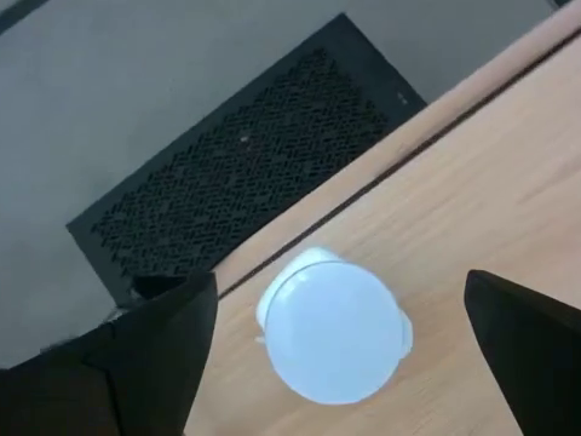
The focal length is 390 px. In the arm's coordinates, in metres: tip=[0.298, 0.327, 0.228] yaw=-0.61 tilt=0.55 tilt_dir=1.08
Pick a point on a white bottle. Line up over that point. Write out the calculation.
White bottle: pixel (331, 327)
Going straight down, the gripper lands at: (340, 291)
Offset right in the image ~ -0.003 m
Offset up in the image ~ -0.011 m
Image right, in the arm's axes = (cos(yaw), sin(yaw)) = (cos(-0.61), sin(-0.61)) = (0.820, -0.573)
Image up, in the arm's axes = (-sin(yaw), cos(yaw)) = (0.573, 0.820)
Move = offset right * image right + offset up * image up = -0.003 * (0.820, -0.573) + (-0.011) * (0.573, 0.820) = (-0.009, -0.007) m
New position = tip + move = (0.298, 0.327) + (-0.009, -0.007) = (0.289, 0.320) m
Distance to move = sqrt((-0.009)**2 + (-0.007)**2) = 0.011 m
Lined up to begin with (within 0.02 m)? 0.011 < 0.02, so yes
